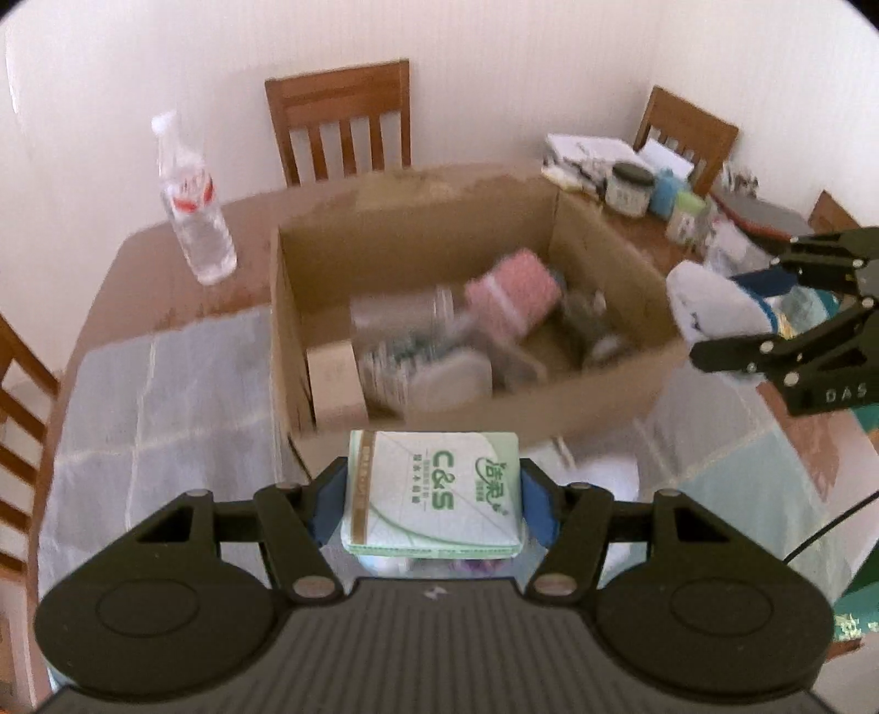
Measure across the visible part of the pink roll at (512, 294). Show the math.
Real span: about 6.5 cm
Edges: (493, 268), (535, 326)
Span in the image = sqrt((535 - 493)^2 + (326 - 268)^2) = 72 px
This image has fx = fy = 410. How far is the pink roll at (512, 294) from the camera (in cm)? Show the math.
Distance from the camera = focal length * real span / span in the image = 410 * 6.5 / 72 = 37.0 cm
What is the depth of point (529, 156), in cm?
123.2
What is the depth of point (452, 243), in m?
0.39
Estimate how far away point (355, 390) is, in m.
0.31
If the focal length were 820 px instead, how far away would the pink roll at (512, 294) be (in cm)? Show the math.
Distance from the camera = focal length * real span / span in the image = 820 * 6.5 / 72 = 74.0 cm
